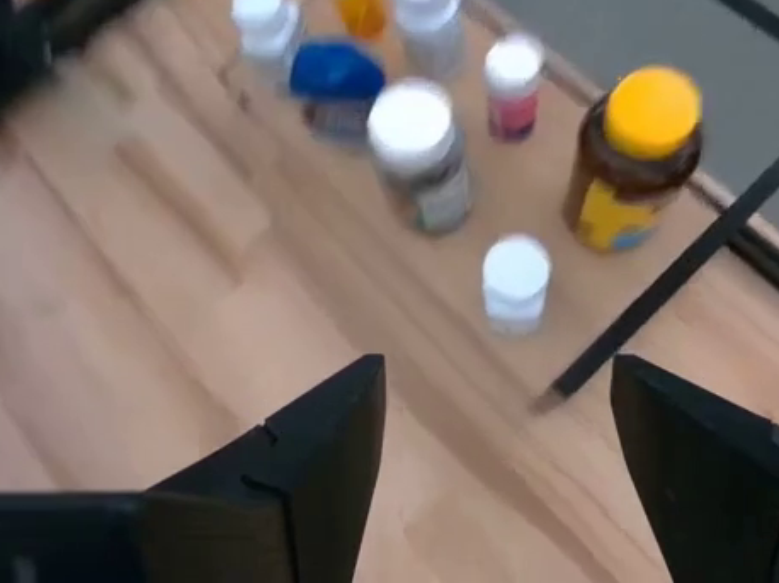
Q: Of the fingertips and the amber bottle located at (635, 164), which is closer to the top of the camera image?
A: the amber bottle located at (635, 164)
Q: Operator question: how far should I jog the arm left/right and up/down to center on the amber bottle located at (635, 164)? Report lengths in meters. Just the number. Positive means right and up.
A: 0.091, 0.007
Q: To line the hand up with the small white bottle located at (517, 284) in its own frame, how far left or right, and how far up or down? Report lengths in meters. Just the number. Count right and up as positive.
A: 0.027, -0.061
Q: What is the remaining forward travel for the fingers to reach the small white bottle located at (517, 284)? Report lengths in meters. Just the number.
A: 0.208
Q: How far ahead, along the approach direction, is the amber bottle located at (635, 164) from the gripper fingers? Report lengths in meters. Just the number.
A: 0.218
